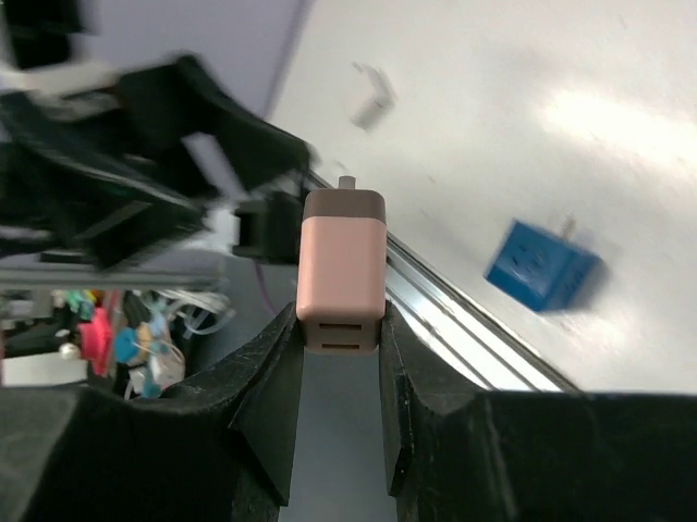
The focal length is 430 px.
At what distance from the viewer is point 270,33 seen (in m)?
0.69

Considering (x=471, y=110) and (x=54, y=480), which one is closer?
(x=54, y=480)

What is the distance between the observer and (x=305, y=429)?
5.7 cm

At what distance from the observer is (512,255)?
35.9 centimetres

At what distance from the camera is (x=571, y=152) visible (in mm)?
387

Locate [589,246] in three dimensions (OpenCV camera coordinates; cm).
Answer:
(20.3, -1.1, 37.2)

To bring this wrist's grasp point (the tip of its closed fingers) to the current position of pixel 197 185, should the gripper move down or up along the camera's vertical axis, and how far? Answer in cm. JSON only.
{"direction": "up", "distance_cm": 6.9}

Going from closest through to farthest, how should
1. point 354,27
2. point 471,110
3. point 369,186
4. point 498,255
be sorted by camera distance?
point 498,255 → point 471,110 → point 369,186 → point 354,27

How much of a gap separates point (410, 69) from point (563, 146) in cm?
22.9

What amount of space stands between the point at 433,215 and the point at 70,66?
0.36 m

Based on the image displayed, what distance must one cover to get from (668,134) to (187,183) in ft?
1.21

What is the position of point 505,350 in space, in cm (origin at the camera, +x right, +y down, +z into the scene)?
(14.7, 9.1, 42.1)

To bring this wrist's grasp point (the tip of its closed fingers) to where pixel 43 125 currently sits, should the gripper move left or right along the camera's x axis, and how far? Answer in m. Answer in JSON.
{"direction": "left", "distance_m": 0.149}

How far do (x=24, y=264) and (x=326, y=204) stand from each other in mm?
690

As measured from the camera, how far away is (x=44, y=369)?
185.9cm

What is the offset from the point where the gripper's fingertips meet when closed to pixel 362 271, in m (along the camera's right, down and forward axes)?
(0.007, -0.015, -0.020)

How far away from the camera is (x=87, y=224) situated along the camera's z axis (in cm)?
21.2

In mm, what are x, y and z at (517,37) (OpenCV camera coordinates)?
(163, -225, 430)

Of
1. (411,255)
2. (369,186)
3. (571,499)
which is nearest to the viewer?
(571,499)

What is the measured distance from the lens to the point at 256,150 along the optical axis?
0.885ft

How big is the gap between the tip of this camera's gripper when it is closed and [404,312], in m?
0.37

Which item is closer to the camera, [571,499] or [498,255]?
[571,499]

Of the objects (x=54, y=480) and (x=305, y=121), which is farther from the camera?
(x=305, y=121)

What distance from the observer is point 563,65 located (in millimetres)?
396

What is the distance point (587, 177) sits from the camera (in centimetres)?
37.5

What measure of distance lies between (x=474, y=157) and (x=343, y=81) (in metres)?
0.27

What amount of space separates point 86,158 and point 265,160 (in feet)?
0.32
